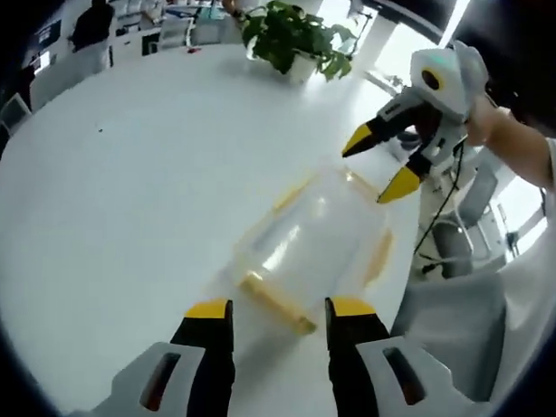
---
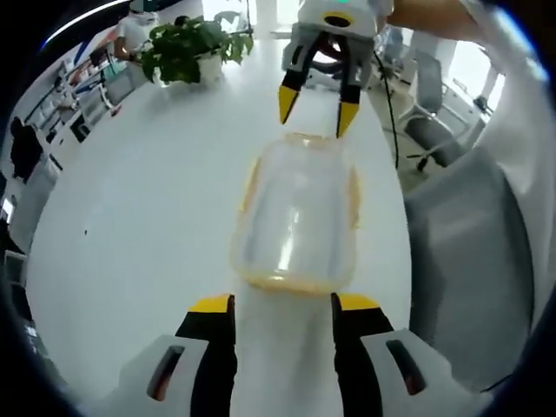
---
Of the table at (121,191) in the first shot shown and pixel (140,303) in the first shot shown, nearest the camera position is pixel (140,303) in the first shot shown.
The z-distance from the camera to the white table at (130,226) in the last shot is 23 cm.
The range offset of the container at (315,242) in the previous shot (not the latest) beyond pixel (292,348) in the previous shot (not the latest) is 8 cm.
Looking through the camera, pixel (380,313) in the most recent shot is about 7 cm away.
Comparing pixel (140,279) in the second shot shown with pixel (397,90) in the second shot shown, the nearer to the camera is pixel (140,279) in the second shot shown.
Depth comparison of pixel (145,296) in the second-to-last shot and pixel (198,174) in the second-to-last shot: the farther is pixel (198,174) in the second-to-last shot.
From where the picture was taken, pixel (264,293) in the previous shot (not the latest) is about 19 cm away.
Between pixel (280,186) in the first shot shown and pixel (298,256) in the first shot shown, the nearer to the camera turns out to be pixel (298,256) in the first shot shown.
